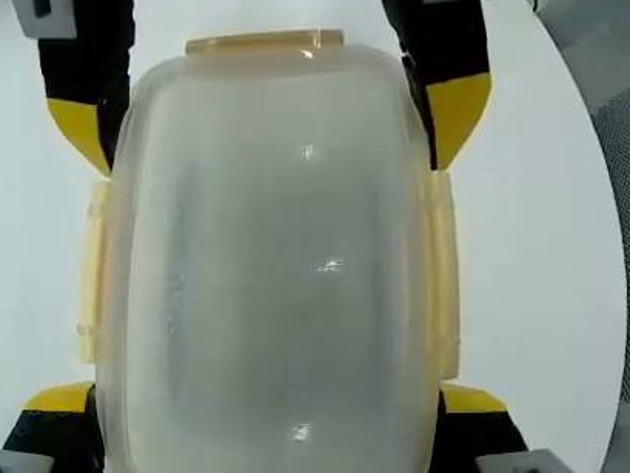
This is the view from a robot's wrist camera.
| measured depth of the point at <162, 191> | 131 millimetres |
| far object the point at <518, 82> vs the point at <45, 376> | The point at <518, 82> |
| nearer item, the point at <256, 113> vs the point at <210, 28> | The point at <256, 113> |
